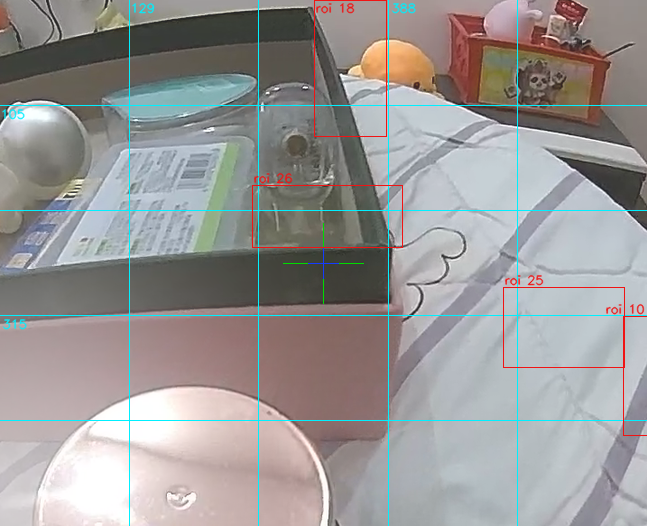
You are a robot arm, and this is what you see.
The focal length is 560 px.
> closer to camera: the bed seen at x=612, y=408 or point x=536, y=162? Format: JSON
{"answer": "bed seen at x=612, y=408"}
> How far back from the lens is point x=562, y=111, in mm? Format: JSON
{"answer_mm": 1114}
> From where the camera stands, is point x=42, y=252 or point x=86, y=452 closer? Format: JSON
{"answer": "point x=86, y=452"}
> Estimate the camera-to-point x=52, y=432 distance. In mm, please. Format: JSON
{"answer_mm": 134}
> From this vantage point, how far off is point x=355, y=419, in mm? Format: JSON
{"answer_mm": 134}
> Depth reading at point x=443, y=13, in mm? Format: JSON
{"answer_mm": 1219}
